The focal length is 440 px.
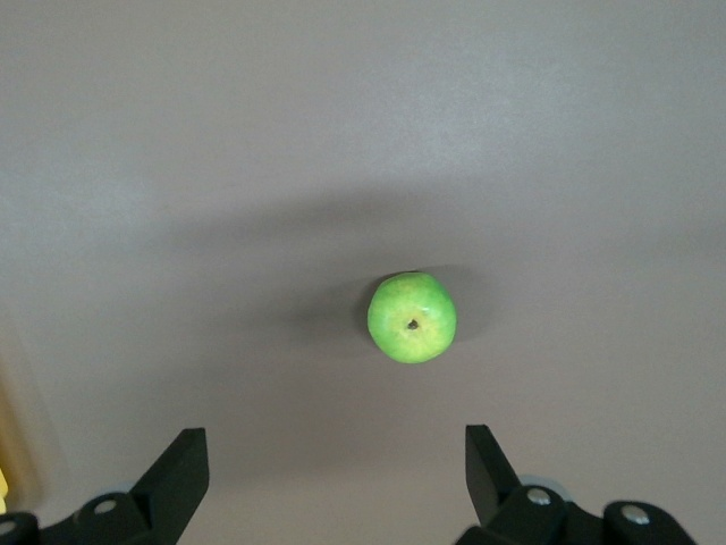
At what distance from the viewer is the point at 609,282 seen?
16.16 inches

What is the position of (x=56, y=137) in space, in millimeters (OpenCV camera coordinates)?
(-297, -131, 416)

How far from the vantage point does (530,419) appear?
451 mm

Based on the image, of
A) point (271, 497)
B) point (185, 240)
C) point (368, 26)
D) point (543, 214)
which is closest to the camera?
point (368, 26)

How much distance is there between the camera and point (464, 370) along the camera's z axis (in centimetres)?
44.3

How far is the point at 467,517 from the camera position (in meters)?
0.485

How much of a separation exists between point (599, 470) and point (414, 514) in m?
0.204

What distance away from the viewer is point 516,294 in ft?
1.380

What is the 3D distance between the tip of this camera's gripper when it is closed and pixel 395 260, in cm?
27.1

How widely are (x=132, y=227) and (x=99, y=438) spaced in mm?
253

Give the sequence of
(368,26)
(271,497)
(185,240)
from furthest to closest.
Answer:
(271,497) → (185,240) → (368,26)

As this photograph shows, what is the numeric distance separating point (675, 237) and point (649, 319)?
0.262 ft

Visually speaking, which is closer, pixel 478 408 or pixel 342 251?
pixel 342 251

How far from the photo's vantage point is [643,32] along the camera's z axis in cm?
35.8

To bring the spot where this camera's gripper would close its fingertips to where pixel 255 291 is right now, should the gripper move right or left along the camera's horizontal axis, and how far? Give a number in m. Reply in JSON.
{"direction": "left", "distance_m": 0.099}

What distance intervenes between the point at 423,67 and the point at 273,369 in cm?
32.5

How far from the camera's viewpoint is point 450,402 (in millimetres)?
453

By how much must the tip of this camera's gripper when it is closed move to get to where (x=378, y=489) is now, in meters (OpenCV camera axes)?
(0.025, 0.180, 0.321)

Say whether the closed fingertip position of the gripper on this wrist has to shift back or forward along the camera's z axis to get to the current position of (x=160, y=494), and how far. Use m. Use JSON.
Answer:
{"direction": "back", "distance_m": 0.049}

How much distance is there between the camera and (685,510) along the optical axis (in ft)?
1.519

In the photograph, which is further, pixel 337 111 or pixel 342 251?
pixel 342 251

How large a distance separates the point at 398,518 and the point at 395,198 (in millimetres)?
356

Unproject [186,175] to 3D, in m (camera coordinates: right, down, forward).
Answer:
(-0.170, -0.094, 0.416)

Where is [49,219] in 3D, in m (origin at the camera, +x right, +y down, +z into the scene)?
(-0.318, -0.055, 0.437)

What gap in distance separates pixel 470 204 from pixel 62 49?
397mm

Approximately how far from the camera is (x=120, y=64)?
0.395m

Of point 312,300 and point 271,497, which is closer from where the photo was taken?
point 312,300
